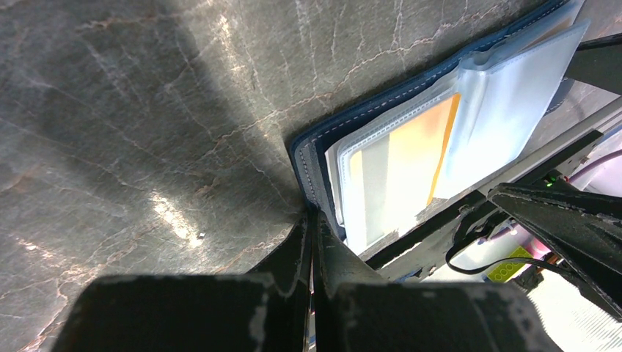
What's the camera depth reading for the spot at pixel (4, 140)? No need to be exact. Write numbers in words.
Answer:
three inches
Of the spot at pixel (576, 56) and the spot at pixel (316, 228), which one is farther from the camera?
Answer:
the spot at pixel (576, 56)
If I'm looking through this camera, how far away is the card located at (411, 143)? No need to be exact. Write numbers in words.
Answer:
five inches
